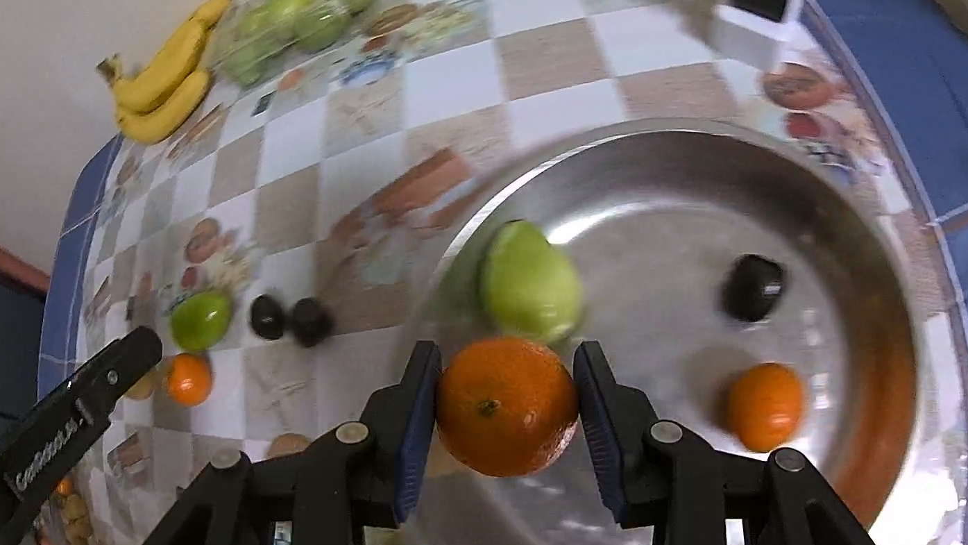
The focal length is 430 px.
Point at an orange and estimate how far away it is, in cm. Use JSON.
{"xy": [506, 401], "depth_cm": 9.8}
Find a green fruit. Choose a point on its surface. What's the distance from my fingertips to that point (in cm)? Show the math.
Where the fingertips would meet: pixel (506, 361), depth ≈ 12.9 cm
Green fruit: pixel (530, 282), depth ≈ 16.9 cm
Ahead = object depth - fingertip depth = 16.9 - 12.9 = 4.0 cm
Right of the fingertips ≈ 1.0 cm
Down from the fingertips ≈ -2.1 cm
Distance = √(ahead² + right² + down²) = √(4.0² + 1.0² + (-2.1)²) = 4.6 cm
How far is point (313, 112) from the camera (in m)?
0.292
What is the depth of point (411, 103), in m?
0.266
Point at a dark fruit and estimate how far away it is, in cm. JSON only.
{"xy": [753, 288], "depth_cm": 15.4}
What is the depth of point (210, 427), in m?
0.224
